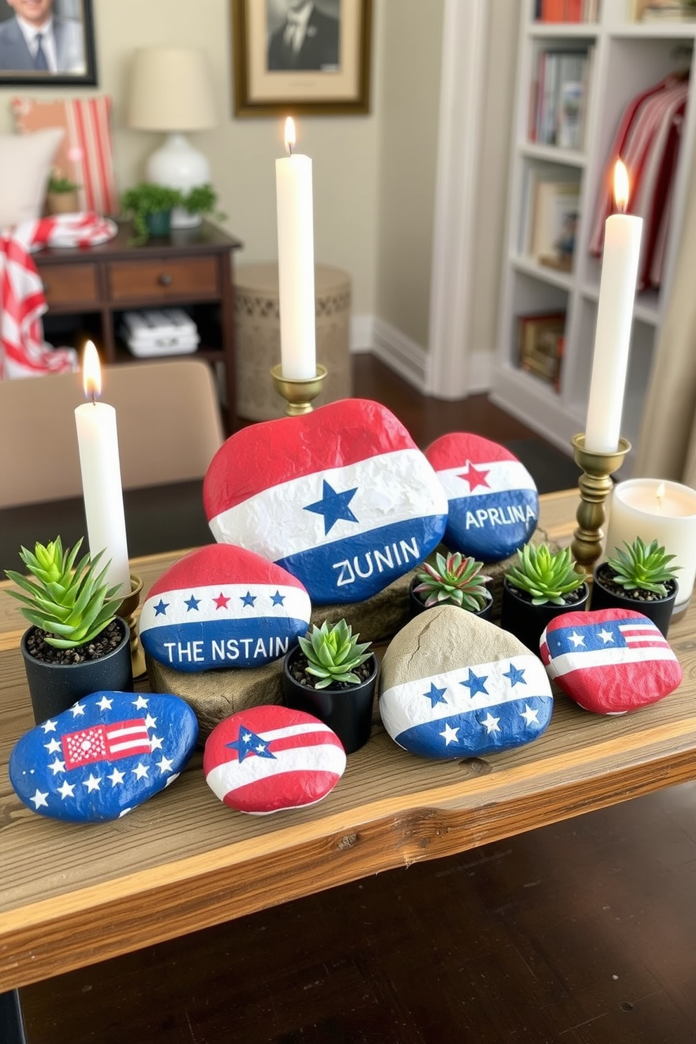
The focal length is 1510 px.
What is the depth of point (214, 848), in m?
1.735
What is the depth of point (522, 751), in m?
1.840
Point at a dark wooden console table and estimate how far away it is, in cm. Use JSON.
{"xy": [143, 286], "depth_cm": 398.4}
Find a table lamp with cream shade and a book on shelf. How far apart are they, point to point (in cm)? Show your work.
Table lamp with cream shade: at (172, 114), depth ≈ 402.6 cm
Book on shelf: at (541, 346), depth ≈ 438.5 cm
Offset across the image ≈ 118.4 cm
Depth offset = 438.5 - 402.6 = 35.9 cm
Total distance = √(offset across the image² + depth offset²) = √(118.4² + 35.9²) = 123.7 cm
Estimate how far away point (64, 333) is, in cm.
433.1
